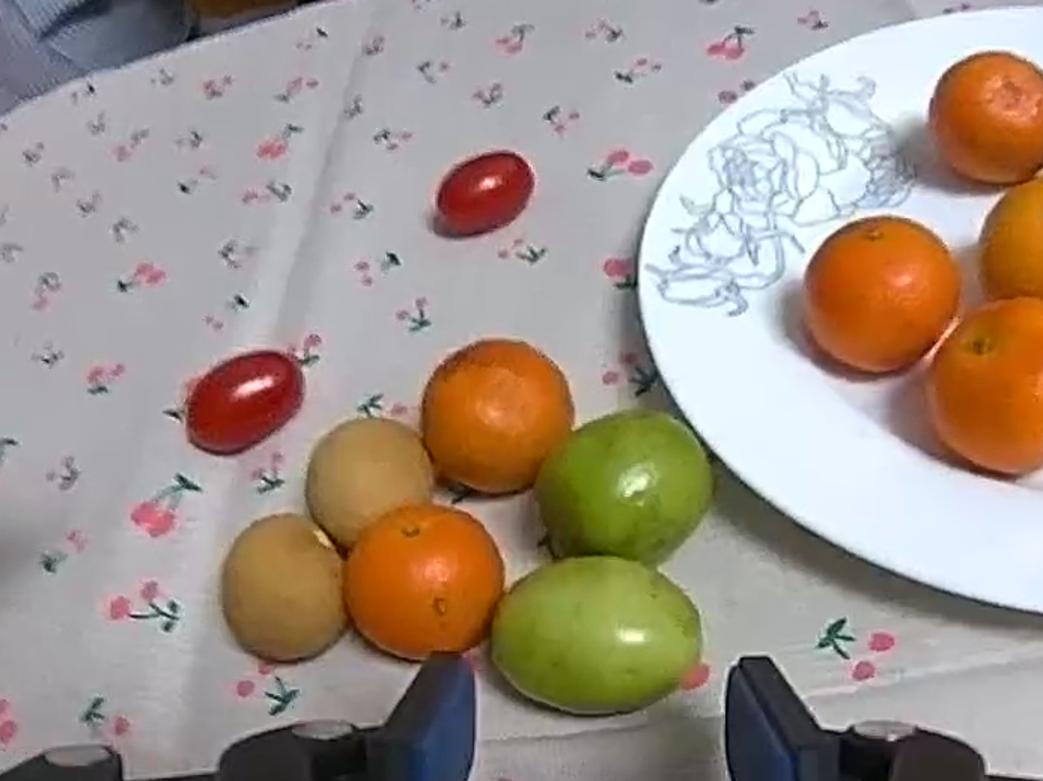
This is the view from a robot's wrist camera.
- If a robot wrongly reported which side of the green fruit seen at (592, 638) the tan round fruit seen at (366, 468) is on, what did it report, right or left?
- right
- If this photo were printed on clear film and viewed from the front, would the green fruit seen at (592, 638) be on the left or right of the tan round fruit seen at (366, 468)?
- right
